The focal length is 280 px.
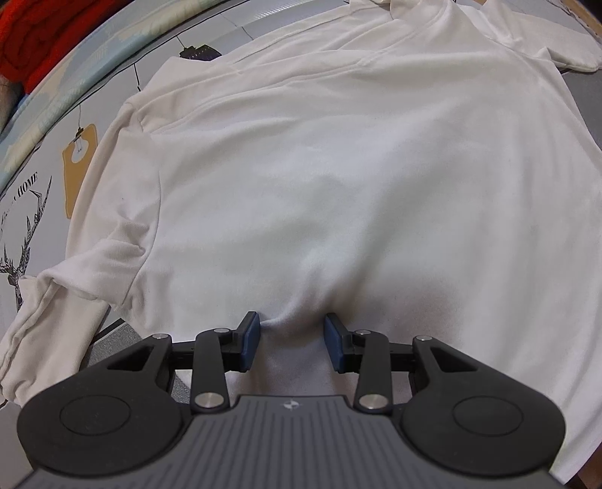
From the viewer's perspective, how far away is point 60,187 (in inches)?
9.32

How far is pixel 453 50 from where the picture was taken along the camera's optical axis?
0.675 feet

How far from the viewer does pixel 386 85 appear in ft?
0.661

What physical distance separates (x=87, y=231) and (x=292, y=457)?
10.45 inches

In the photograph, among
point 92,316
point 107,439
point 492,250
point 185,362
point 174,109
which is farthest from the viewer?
point 174,109

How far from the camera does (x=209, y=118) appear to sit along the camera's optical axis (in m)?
0.219

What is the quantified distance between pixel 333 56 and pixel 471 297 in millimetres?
240

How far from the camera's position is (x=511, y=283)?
0.482 feet

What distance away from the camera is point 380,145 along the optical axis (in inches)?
7.26

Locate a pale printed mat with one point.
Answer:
(41, 195)

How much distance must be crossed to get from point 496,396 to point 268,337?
0.132 metres

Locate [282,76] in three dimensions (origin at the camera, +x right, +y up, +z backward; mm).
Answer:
(-11, 161, -220)

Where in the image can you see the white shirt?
(338, 180)

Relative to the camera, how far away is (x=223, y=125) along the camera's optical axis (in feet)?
0.704

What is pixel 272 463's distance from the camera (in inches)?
1.64

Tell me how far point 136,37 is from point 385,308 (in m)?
0.480

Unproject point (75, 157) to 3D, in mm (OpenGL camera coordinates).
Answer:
(-261, 113, -243)

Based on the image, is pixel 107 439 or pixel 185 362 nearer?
pixel 107 439

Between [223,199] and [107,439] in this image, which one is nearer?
[107,439]
